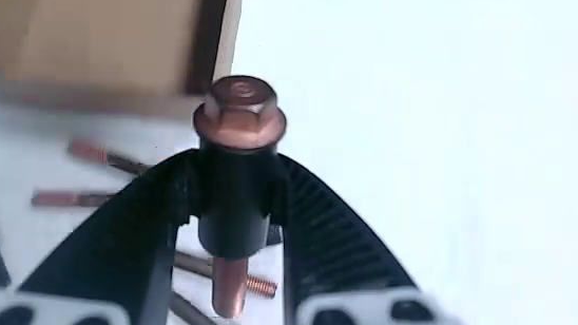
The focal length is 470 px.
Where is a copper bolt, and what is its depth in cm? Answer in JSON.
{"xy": [239, 117], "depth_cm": 11.4}
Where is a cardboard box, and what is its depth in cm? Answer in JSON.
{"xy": [107, 12], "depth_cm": 33.5}
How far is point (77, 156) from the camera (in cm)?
29.1
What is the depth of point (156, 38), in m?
0.325
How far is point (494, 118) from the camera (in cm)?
29.9
